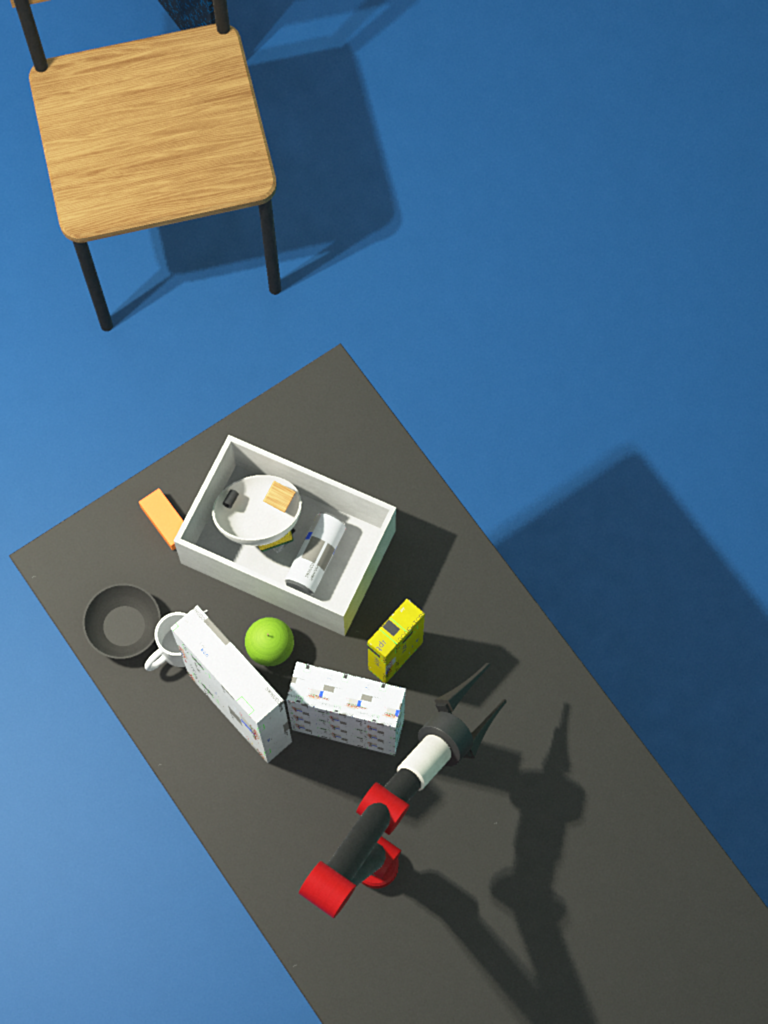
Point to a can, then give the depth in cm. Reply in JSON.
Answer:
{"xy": [315, 553], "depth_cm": 315.2}

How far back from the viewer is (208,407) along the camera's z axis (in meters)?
4.19

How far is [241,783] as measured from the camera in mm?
3085

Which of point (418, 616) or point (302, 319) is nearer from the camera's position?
point (418, 616)

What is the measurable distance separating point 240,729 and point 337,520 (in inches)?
14.92

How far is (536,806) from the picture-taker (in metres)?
3.07

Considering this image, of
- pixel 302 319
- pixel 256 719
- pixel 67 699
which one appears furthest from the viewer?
pixel 302 319

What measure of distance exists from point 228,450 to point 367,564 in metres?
0.30

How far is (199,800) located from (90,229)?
129.2 cm

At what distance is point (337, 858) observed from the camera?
8.735 ft

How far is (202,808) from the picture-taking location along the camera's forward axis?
120.94 inches

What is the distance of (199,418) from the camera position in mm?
4181

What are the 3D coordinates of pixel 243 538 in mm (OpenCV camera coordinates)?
(-225, 42, 3092)

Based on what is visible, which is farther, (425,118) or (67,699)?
(425,118)

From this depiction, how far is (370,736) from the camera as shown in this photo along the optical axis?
9.875 feet

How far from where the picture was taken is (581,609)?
404.3 centimetres

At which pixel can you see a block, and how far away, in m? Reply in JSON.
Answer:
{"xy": [162, 516], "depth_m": 3.203}

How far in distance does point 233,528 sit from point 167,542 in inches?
4.82

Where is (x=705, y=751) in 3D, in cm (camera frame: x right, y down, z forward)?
(65.8, 49.0, 394.6)
